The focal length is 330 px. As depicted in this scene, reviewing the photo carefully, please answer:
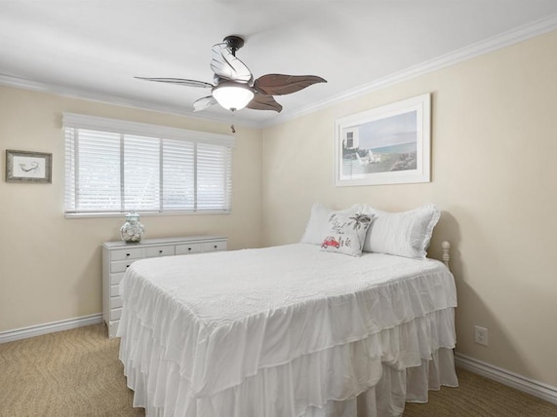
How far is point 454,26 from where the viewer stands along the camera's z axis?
2.30 meters

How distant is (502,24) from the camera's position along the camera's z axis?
2288 millimetres

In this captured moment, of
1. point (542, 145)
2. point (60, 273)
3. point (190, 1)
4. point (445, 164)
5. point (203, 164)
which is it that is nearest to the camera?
point (190, 1)

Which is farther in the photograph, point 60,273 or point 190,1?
point 60,273

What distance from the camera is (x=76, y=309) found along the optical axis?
3.41 meters

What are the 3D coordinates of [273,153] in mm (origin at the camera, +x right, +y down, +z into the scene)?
(-76, -782, 4642)

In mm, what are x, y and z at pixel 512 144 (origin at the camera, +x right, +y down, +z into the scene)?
(1676, -458, 2418)

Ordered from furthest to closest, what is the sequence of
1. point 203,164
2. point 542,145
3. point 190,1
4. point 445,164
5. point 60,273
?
point 203,164, point 60,273, point 445,164, point 542,145, point 190,1

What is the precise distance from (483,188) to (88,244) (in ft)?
12.4

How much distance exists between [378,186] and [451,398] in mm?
1834

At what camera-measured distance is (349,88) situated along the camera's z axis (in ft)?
11.3

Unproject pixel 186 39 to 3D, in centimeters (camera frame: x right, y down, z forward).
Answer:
(-68, -124, 237)

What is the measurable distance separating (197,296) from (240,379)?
46 cm

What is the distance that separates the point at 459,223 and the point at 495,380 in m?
1.18

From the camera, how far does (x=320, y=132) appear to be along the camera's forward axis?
12.8ft

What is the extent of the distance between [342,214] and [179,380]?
6.93 feet

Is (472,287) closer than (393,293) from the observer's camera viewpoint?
No

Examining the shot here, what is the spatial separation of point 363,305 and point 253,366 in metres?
0.76

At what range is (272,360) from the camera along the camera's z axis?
1.47 metres

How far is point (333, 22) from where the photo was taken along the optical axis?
220cm

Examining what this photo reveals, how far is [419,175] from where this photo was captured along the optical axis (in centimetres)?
293

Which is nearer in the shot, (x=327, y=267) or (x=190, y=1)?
(x=190, y=1)

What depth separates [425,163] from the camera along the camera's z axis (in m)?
2.89
